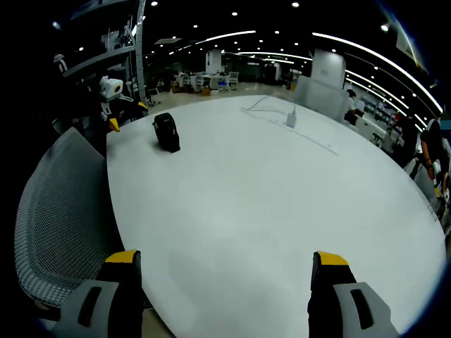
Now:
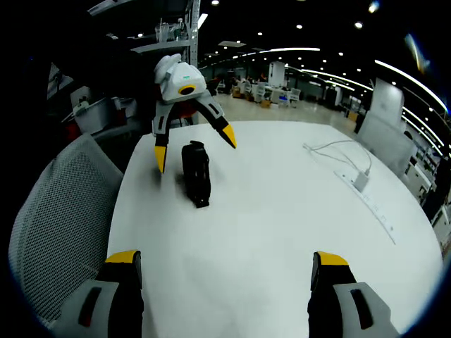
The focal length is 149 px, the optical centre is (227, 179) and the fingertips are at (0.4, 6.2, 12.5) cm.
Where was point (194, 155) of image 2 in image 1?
[164, 124]
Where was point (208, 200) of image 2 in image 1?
[179, 146]
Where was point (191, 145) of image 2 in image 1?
[160, 117]
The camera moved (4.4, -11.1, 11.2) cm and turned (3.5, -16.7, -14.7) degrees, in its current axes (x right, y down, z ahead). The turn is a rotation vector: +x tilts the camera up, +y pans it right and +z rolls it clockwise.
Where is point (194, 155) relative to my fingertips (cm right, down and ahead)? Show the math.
Match in image 1: (164, 124)
Lens distortion: too large to triangulate
Depth ≈ 25.1 cm
Right of the camera ≈ -5.8 cm
Down from the camera ≈ -4.2 cm
Offset = (right, down, depth) - fingertips = (-5.8, -4.2, 25.1) - (0.4, 6.2, 12.5) = (-6.2, -10.4, 12.6) cm
Between the fingers? no
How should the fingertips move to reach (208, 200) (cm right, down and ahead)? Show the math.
Match in image 1: (179, 146)
Lens distortion: too large to triangulate
Depth ≈ 25.8 cm
Right of the camera = (x - centre x) · depth / focal length = (208 - 227) · 25.8 / 149 = -3.3 cm
Down from the camera = (y - centre y) · depth / focal length = (200 - 179) · 25.8 / 149 = 3.6 cm
Offset = (right, down, depth) - fingertips = (-3.3, 3.6, 25.8) - (0.4, 6.2, 12.5) = (-3.7, -2.6, 13.3) cm
Between the fingers? no
